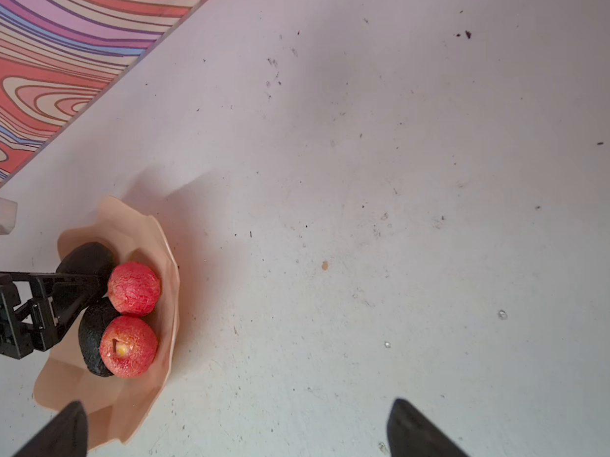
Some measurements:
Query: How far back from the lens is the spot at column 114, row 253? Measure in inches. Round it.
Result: About 15 inches
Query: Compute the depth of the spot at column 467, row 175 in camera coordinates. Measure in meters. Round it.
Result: About 0.29 meters
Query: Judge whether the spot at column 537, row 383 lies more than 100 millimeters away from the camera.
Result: Yes
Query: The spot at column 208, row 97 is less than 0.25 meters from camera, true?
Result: No
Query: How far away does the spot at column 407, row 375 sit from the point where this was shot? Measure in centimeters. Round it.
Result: About 27 centimeters
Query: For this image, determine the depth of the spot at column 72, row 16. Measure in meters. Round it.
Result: About 0.43 meters
